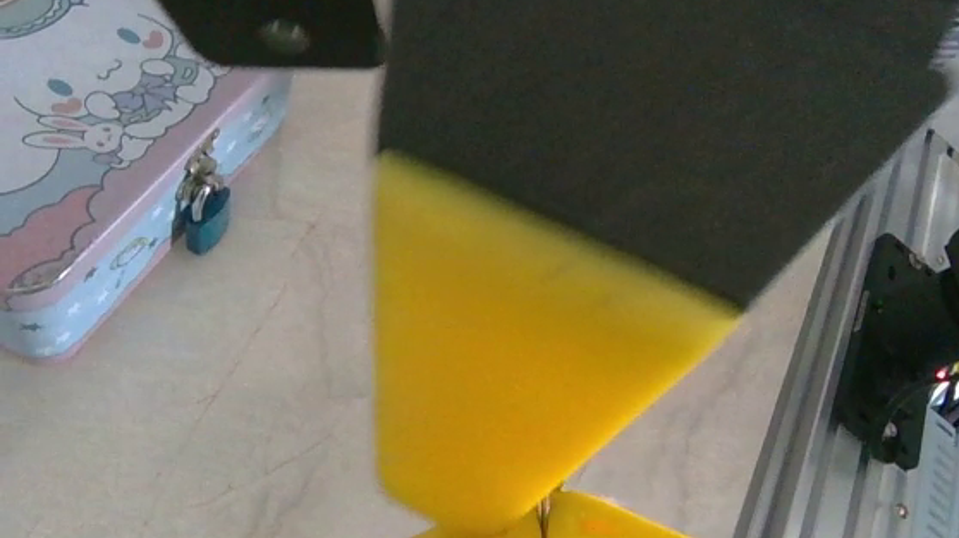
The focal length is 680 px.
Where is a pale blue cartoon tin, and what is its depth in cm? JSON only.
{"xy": [109, 100], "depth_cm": 24.1}
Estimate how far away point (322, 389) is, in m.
0.306
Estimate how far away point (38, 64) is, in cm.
23.5
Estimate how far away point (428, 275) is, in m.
0.057
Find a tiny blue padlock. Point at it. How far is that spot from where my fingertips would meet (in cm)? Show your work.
Where the fingertips would meet: pixel (545, 531), depth ≈ 9.3 cm
Tiny blue padlock: pixel (208, 212), depth ≈ 29.0 cm
Forward = object depth − fingertip depth = 29.0 − 9.3 = 19.7 cm
Right of the fingertips ≈ -14.4 cm
Down from the fingertips ≈ -6.3 cm
Straight-line distance = √(forward² + right² + down²) = √(19.7² + (-14.4)² + (-6.3)²) = 25.2 cm
